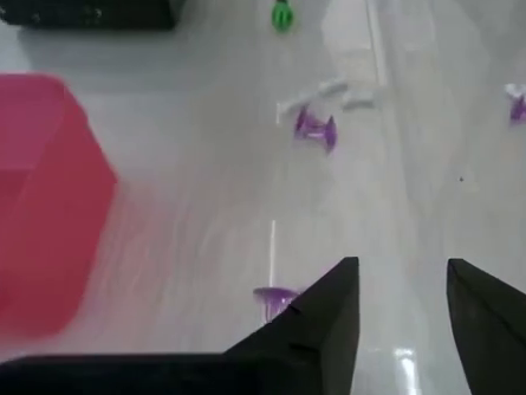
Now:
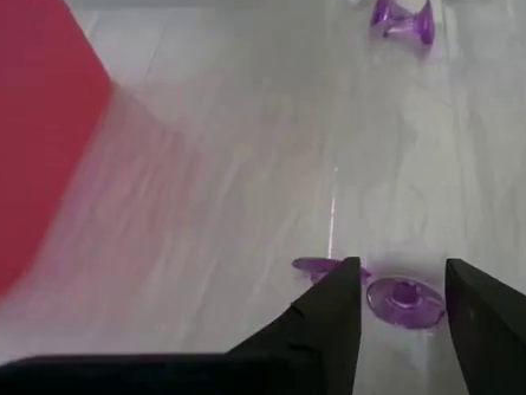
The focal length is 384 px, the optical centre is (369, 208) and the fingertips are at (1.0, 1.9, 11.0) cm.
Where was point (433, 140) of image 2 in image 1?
[336, 203]
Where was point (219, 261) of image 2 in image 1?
[205, 296]
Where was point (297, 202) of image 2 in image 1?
[253, 252]
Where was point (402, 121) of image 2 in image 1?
[317, 191]
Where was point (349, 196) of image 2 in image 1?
[286, 245]
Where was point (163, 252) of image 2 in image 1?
[167, 293]
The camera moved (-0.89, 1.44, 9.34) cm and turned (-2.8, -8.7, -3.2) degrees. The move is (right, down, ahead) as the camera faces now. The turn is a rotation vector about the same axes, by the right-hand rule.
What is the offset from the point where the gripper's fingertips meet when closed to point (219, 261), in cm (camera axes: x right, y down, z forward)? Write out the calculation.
In image 1: (205, 296)
Lens distortion: small
With the camera's turn undone = (205, 296) rotated by (2.8, 8.7, 3.2) degrees = (268, 265)
Disparity in x = 268 − 219 = 49 px
Pixels from centre = 268 − 369 = -101 px
Depth = (focal length × move right − pixels from centre × move ahead) / disparity = (384 × (-0.89) − (-101) × 9.34) / 49 = (-341.76 − (-943.34)) / 49 = 601.58 / 49 = 12.3 cm
Right of the camera = (x − centre x) × depth / focal length = (219 − 369) × 12.3 / 384 = -4.8 cm
Down from the camera = (y − centre y) × depth / focal length = (261 − 208) × 12.3 / 384 = 1.7 cm
Offset = (right, down, depth) − fingertips = (-4.8, 1.7, 12.3) − (1.0, 1.9, 11.0) = (-5.8, -0.2, 1.3) cm
Between the fingers? no
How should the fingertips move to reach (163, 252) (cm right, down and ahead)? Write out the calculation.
In image 1: (167, 293)
Lens distortion: small
With the camera's turn undone = (167, 293) rotated by (2.8, 8.7, 3.2) degrees = (234, 260)
Disparity in x = 234 − 163 = 71 px
Pixels from centre = 234 − 369 = -135 px
Depth = (focal length × move right − pixels from centre × move ahead) / disparity = (384 × (-0.89) − (-135) × 9.34) / 71 = (-341.76 − (-1260.9)) / 71 = 919.14 / 71 = 12.9 cm
Right of the camera = (x − centre x) × depth / focal length = (163 − 369) × 12.9 / 384 = -6.9 cm
Down from the camera = (y − centre y) × depth / focal length = (252 − 208) × 12.9 / 384 = 1.5 cm
Offset = (right, down, depth) − fingertips = (-6.9, 1.5, 12.9) − (1.0, 1.9, 11.0) = (-7.9, -0.4, 1.9) cm
Between the fingers? no
